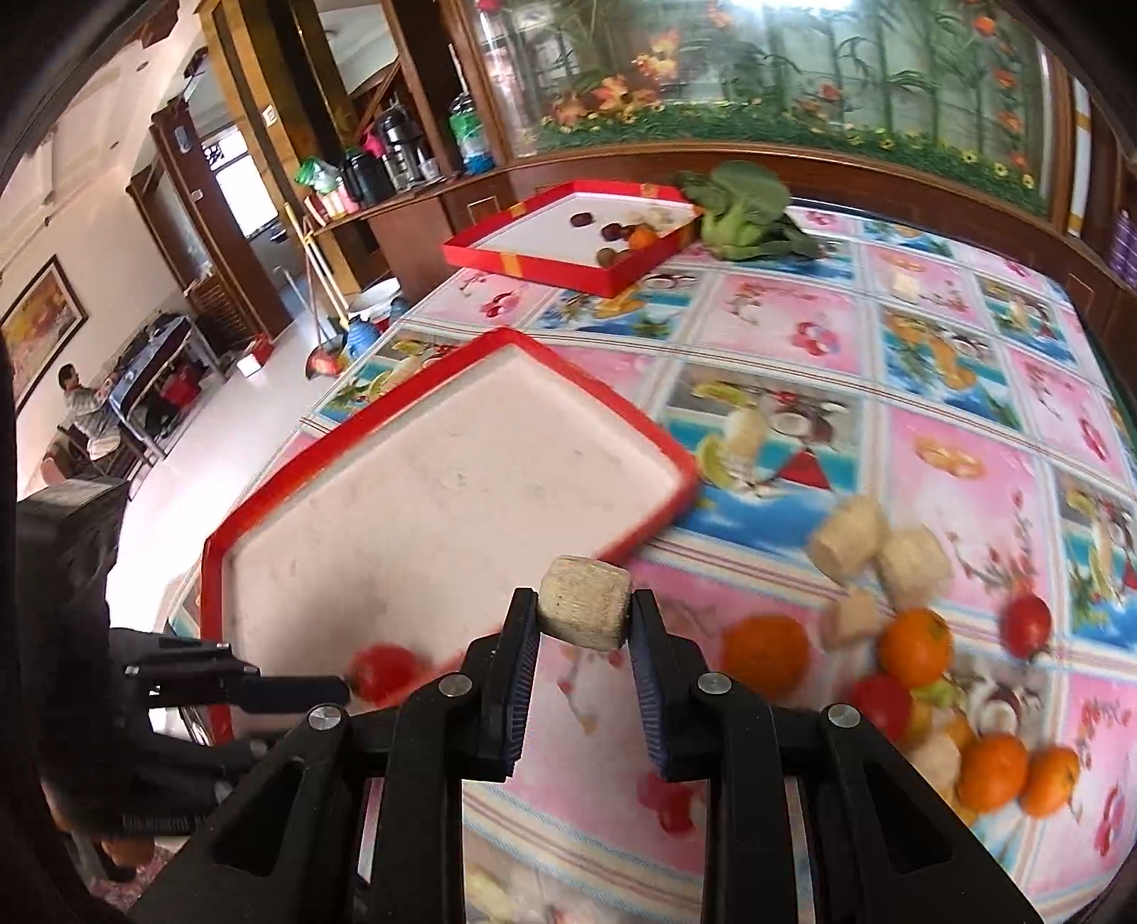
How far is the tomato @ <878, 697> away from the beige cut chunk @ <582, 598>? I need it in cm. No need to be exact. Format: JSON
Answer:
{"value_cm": 12}
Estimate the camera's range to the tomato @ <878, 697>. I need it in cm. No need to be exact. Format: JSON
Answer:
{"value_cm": 12}
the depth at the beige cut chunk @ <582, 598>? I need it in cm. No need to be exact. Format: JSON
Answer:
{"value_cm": 12}
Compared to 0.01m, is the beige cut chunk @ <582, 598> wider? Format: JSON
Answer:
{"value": true}
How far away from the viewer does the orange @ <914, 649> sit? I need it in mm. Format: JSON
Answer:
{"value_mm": 126}
